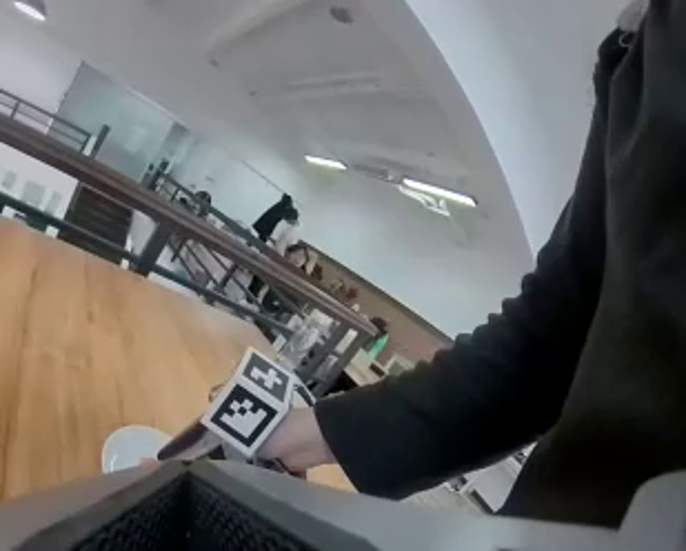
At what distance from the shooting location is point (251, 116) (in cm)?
521.2

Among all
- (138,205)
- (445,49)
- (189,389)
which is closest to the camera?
(189,389)

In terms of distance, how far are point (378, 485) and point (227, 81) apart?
18.329ft

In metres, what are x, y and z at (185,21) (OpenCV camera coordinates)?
(-1.695, -3.409, 3.560)

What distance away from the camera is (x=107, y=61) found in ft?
11.698

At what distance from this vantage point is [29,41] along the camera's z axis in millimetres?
2732

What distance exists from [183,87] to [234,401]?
547.2 centimetres

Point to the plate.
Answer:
(132,447)

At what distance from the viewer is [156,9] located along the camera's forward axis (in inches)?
133.50

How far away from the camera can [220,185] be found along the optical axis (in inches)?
215.89

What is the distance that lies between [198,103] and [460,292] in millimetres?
4523

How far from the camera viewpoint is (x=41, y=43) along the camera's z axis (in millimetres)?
2863

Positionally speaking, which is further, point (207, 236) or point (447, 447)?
point (207, 236)

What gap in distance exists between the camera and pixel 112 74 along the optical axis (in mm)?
3709

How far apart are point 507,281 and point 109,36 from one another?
19.131 ft

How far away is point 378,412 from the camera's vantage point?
13.35 inches

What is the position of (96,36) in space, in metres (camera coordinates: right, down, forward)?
(-2.933, -3.457, 3.261)

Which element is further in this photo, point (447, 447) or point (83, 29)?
point (83, 29)
